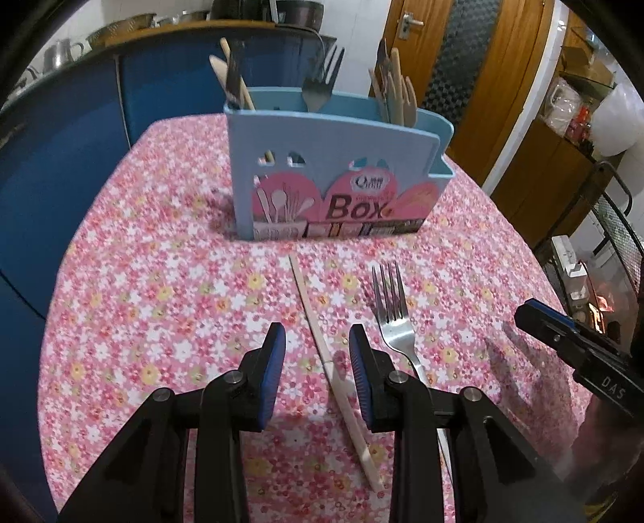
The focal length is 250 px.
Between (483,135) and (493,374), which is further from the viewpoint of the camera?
(483,135)

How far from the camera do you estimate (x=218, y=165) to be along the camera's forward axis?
0.845ft

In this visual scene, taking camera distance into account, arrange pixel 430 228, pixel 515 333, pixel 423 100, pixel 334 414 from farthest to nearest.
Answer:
pixel 423 100 > pixel 430 228 > pixel 515 333 > pixel 334 414

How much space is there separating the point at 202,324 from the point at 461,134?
1557 mm

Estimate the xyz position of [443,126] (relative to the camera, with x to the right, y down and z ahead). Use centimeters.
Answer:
(11.8, -13.7, 18.8)

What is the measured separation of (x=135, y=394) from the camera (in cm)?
10.7

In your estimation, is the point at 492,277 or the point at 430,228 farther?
the point at 430,228

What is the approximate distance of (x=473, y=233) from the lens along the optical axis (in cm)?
25.6

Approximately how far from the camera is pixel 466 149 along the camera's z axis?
3.845ft

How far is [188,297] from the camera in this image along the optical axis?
0.510 ft

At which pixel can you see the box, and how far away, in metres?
(330,185), 0.168 metres

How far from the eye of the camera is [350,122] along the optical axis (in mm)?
127

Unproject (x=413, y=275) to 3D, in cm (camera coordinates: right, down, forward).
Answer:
(7.8, 0.6, 19.9)

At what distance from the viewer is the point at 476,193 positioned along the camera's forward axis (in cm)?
32.2

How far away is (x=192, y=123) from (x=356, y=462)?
19.54 inches

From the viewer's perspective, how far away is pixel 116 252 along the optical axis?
16.3 centimetres

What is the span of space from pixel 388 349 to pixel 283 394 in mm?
75
